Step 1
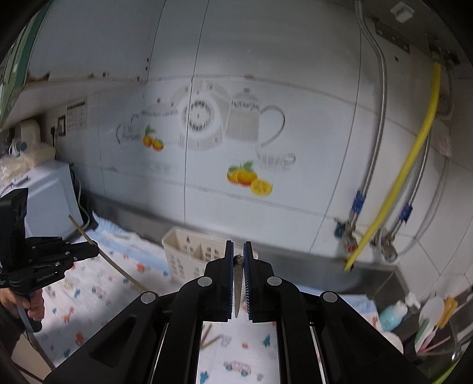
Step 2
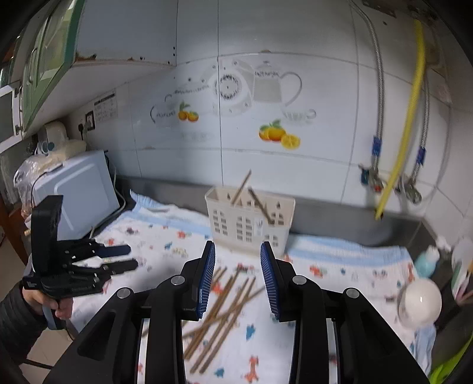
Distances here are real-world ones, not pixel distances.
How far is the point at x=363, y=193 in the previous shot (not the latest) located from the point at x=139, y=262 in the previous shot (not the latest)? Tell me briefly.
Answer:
About 57.9 centimeters apart.
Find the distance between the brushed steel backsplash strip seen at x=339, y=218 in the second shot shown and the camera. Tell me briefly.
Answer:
Somewhere near 42.8 centimeters.
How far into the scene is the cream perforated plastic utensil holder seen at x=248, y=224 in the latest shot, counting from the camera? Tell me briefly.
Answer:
Maybe 38.9 centimeters.
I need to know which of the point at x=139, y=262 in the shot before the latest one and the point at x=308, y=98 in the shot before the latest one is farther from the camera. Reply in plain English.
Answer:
Farther: the point at x=139, y=262 in the shot before the latest one
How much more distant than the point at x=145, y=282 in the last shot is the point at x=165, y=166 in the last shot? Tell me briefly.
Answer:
Roughly 19.5 centimeters.
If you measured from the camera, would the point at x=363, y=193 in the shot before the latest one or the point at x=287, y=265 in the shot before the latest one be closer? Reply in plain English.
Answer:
Going with the point at x=363, y=193 in the shot before the latest one.
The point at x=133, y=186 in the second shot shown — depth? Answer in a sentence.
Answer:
The depth is 62.3 centimeters.
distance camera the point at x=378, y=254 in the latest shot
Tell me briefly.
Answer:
Estimated at 37.7 centimeters.
